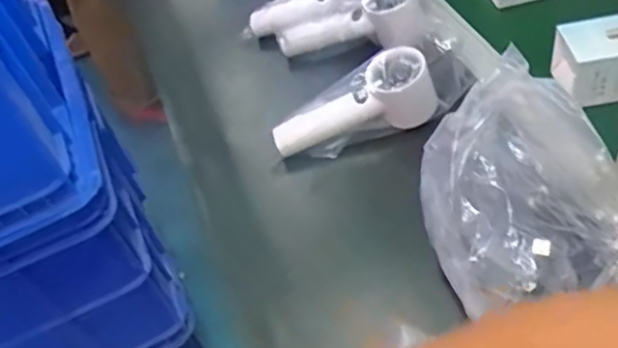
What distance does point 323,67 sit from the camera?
692 mm

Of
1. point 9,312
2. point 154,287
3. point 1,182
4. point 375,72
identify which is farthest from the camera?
point 154,287

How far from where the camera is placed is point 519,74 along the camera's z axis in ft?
1.399

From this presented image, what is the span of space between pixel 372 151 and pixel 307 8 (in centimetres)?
20.9

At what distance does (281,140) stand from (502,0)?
0.325 m

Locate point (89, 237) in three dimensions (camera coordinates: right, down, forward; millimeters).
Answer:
(-247, 72, 739)

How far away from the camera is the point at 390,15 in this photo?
626 mm

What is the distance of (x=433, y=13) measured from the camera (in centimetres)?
63.6

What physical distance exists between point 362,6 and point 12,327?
56.3cm

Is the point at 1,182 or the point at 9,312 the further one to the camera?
the point at 9,312

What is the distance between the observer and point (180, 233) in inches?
61.75

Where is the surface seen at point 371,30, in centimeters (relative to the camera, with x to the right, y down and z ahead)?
(7.0, -15.7, 65.8)

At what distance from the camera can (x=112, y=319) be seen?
0.857 metres

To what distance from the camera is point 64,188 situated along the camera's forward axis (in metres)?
0.696

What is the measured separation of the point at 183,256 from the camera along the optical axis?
1.596m

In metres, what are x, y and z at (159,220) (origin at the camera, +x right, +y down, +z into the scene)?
(-0.346, 0.110, 1.512)

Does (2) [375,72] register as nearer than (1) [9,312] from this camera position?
Yes

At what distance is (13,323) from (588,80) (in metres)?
0.707

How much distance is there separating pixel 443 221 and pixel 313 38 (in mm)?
322

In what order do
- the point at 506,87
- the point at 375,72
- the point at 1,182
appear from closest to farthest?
the point at 506,87 → the point at 375,72 → the point at 1,182

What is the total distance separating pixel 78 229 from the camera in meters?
0.720

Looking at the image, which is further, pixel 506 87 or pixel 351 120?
pixel 351 120

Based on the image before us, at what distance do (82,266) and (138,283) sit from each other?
3.53 inches
